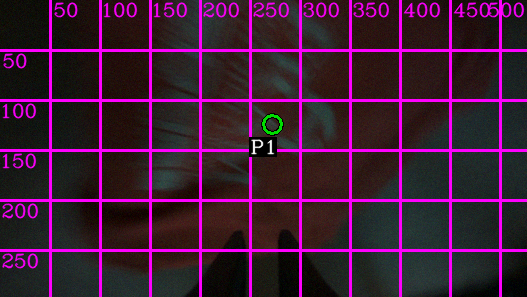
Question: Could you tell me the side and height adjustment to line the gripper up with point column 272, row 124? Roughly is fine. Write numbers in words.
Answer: right six millimetres and up six millimetres

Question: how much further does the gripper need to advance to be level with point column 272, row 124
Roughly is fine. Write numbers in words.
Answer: one hundred five millimetres

